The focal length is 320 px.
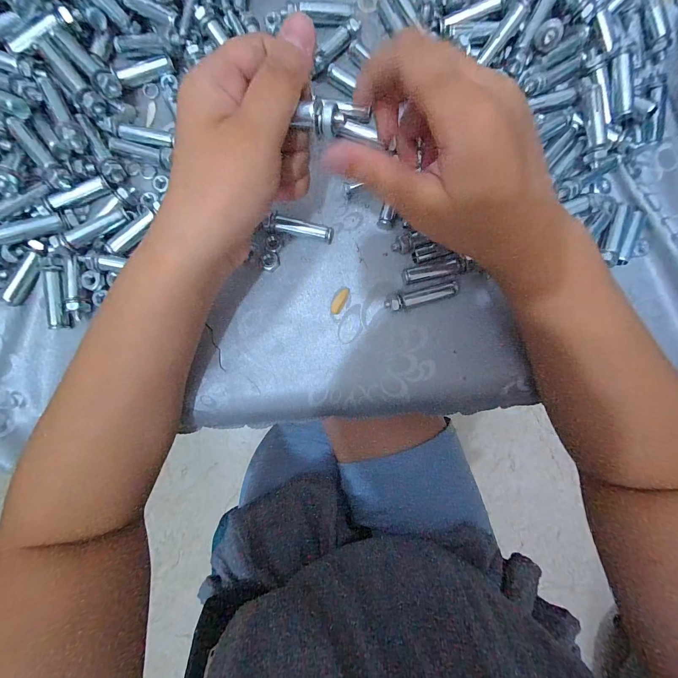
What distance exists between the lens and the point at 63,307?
0.742ft

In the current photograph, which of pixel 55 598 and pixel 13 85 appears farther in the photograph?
pixel 13 85

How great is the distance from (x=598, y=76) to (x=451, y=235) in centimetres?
19.7

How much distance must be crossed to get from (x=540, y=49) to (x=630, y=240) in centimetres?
15.1

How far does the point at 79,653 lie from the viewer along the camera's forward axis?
175mm

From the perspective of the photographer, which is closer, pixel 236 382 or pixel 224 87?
pixel 224 87

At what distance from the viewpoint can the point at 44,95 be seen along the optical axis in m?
0.22

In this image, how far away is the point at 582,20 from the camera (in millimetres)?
231

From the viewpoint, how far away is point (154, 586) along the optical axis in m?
0.95

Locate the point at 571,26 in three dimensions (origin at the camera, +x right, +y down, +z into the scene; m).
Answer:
(0.171, -0.230, 0.236)

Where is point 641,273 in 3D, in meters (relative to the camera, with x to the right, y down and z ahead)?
(0.234, -0.050, 0.249)

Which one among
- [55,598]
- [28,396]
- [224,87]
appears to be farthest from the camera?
[28,396]

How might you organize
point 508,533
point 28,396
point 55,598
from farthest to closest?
1. point 508,533
2. point 28,396
3. point 55,598

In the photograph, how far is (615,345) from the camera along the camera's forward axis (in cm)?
19.1

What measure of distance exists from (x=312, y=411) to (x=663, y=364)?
0.23 metres

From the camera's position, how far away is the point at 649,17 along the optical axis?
9.59 inches

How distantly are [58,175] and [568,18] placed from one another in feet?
1.25

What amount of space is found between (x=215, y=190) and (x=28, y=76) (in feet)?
0.67

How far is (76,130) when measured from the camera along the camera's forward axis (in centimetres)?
22.5

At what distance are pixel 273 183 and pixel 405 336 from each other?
0.453 ft

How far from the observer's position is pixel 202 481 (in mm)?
999

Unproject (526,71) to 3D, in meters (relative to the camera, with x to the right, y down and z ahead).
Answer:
(0.139, -0.198, 0.238)
